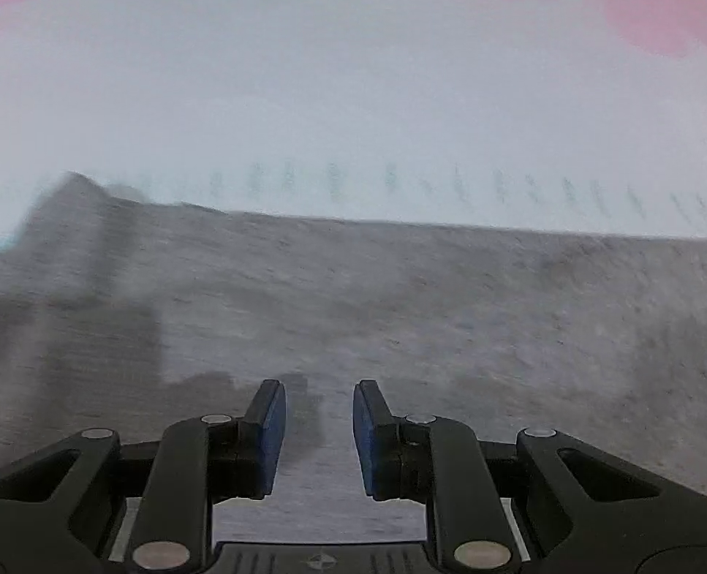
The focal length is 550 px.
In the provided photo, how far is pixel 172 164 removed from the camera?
0.263 meters

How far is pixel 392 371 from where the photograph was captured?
199mm

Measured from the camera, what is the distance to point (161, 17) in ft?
1.080

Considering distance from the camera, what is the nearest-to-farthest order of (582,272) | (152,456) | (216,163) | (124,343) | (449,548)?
1. (449,548)
2. (152,456)
3. (124,343)
4. (582,272)
5. (216,163)

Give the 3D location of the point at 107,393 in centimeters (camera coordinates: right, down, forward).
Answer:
(-9.2, 4.1, 18.7)

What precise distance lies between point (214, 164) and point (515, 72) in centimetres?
18.7

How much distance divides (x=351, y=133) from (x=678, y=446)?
0.215 meters

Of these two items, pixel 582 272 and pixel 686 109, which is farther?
pixel 686 109

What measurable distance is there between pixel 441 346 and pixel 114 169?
188 mm

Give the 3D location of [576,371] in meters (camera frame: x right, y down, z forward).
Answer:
(0.088, 0.033, 0.199)

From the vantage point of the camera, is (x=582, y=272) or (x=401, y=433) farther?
(x=582, y=272)

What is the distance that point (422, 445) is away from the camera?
0.099 metres

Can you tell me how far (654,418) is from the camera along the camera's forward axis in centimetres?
18.9

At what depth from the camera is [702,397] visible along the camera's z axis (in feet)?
0.633

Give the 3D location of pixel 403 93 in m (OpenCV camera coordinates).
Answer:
(0.029, -0.108, 0.289)

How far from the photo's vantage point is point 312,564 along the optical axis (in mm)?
62

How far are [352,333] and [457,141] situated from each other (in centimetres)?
12.6

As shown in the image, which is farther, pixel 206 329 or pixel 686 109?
pixel 686 109

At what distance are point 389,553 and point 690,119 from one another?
345 millimetres

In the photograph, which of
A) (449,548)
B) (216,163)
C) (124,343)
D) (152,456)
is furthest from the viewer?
(216,163)

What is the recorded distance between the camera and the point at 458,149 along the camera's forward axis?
26.9 cm

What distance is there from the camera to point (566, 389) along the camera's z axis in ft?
0.642

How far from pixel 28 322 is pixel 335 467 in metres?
0.133
